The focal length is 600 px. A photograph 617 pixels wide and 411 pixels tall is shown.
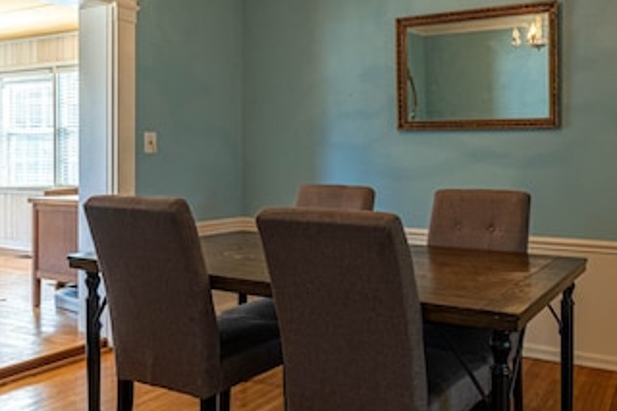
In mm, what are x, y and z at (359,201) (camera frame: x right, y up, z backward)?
(251, 23, -2833)

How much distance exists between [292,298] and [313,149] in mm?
2379

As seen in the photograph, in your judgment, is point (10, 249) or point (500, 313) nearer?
point (500, 313)

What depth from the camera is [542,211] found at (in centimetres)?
309

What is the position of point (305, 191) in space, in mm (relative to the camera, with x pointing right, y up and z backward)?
(-2, 75, -3050)

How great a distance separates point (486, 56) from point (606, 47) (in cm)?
65

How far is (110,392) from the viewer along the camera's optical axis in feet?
10.0

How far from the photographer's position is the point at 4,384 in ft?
10.5

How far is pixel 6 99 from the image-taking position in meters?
7.12

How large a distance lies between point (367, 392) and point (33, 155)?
6.18 m

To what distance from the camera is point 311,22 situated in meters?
3.90

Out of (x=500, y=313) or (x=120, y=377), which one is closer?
(x=500, y=313)

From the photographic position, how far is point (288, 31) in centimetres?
402

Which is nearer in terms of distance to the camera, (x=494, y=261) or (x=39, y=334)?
(x=494, y=261)

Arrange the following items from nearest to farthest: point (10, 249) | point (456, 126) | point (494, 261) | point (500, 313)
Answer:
point (500, 313) → point (494, 261) → point (456, 126) → point (10, 249)

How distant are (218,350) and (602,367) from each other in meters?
2.05

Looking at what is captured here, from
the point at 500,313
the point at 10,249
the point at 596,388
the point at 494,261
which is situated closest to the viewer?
the point at 500,313

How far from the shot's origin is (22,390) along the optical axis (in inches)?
123

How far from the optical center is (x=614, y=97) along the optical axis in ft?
9.29

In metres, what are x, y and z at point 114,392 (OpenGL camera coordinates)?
(-0.87, -0.85, -3.06)

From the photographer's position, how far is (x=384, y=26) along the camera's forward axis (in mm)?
3582

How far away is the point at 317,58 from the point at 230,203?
45.8 inches

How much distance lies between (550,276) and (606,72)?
153 cm
